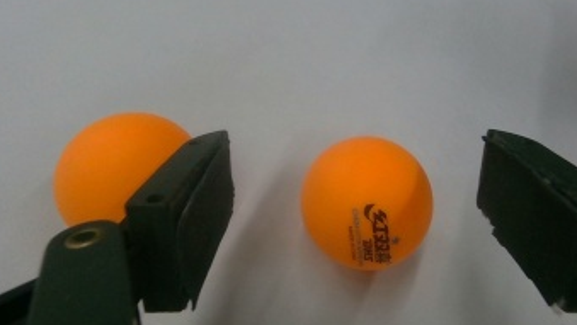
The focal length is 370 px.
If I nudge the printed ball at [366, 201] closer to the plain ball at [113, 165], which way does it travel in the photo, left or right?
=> left
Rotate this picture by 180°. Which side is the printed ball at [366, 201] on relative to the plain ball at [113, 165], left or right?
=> left
